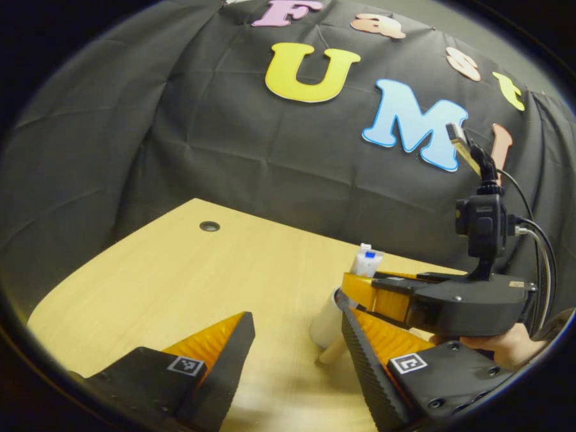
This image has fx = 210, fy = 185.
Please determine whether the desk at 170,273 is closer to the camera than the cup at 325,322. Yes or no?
No
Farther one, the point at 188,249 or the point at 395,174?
The point at 395,174
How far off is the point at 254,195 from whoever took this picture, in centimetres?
76cm
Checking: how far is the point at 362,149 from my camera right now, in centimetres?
65cm
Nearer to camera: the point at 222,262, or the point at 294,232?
The point at 222,262
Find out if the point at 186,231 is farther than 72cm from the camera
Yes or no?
No
